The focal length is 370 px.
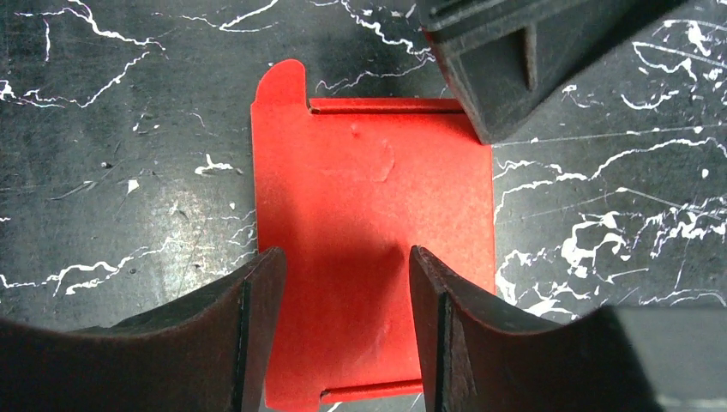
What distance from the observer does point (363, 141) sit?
156 millimetres

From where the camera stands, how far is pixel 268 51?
172 millimetres

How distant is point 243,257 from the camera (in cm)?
17.2

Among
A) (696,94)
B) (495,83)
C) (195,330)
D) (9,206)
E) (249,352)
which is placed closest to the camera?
(195,330)

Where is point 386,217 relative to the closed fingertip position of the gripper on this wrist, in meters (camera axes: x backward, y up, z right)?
(-0.008, 0.014, 0.017)

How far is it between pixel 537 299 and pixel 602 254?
1.87 inches

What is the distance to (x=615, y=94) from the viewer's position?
0.690 ft

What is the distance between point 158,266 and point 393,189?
0.362 feet

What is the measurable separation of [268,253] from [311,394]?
0.223ft

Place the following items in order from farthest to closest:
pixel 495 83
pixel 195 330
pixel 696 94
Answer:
pixel 696 94
pixel 495 83
pixel 195 330

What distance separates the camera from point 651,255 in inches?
8.57

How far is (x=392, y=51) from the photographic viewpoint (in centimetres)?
18.4

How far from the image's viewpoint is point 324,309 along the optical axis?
0.155 meters

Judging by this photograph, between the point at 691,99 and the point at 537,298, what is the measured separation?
154 mm

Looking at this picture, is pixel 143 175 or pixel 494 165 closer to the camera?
pixel 143 175

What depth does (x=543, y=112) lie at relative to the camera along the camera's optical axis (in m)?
0.201

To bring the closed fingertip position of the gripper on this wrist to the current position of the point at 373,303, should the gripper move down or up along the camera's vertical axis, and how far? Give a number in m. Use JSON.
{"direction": "down", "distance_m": 0.022}

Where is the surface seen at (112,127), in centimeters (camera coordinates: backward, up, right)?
(-16.0, 3.6, -10.9)

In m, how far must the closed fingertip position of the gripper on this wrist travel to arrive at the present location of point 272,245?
0.030

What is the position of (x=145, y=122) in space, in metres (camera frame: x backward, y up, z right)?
(-0.163, 0.039, -0.097)

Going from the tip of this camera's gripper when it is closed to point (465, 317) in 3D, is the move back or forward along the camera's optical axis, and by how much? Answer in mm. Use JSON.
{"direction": "back", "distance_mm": 76}

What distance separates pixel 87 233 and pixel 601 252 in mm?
261

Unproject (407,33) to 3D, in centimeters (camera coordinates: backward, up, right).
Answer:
(-18.5, 8.8, 2.2)

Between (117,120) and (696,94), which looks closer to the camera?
(117,120)

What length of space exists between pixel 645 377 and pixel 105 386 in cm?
6.2

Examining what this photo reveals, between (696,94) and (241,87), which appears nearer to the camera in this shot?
(241,87)

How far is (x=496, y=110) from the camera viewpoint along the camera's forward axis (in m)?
0.139
